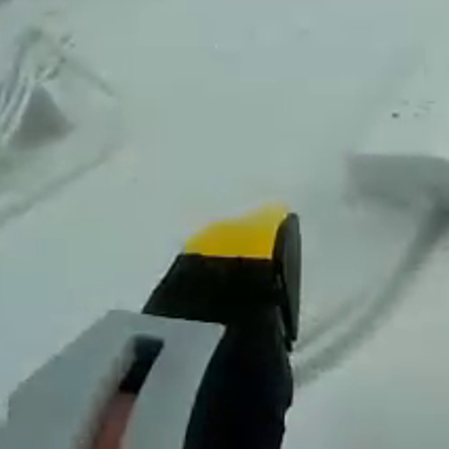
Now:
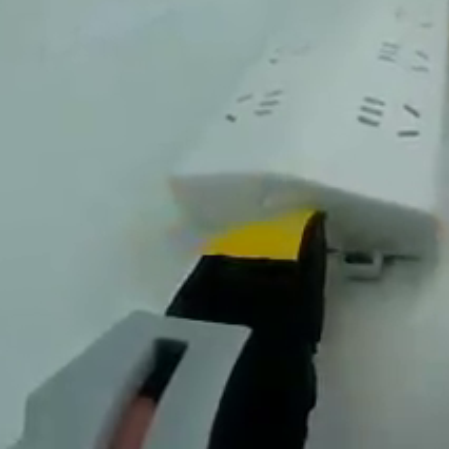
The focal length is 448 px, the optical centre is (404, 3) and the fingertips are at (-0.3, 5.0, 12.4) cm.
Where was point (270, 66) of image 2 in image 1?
[424, 78]
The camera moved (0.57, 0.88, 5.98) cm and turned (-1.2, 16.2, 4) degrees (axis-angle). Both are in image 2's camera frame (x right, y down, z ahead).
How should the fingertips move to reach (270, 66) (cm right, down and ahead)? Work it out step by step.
Same point in image 1: (424, 78)
Lens distortion: too large to triangulate
Estimated depth ≈ 16.4 cm
Right of the camera ≈ -5.1 cm
Down from the camera ≈ 2.4 cm
From the fingertips = (right, down, depth) − fingertips = (-5.1, 2.4, 16.4) − (-0.3, 5.0, 12.4) = (-4.8, -2.6, 4.0) cm
Between the fingers? no
